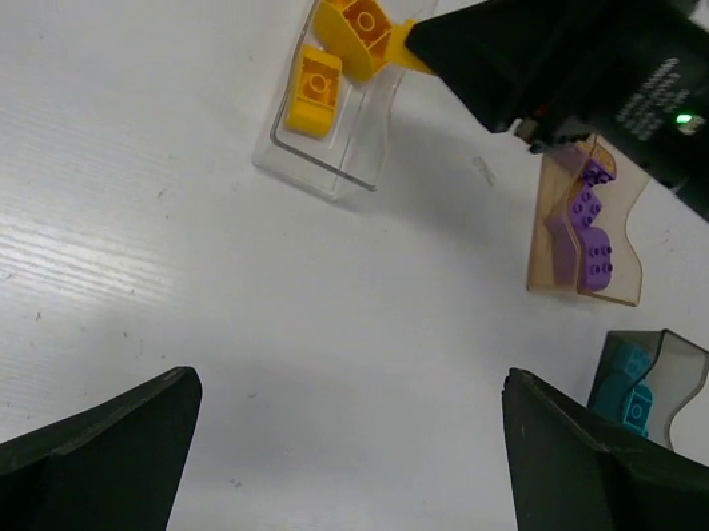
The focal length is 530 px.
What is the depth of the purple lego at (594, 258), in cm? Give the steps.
True size ≈ 5.9 cm
Endpoints: (593, 228), (596, 292)
Size in the image = sqrt((596 - 593)^2 + (292 - 228)^2) = 64 px
Depth = focal length * true size / size in the image = 530 * 5.9 / 64 = 48.9 cm
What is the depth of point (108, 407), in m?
0.109
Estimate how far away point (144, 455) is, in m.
0.113
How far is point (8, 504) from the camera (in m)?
0.070
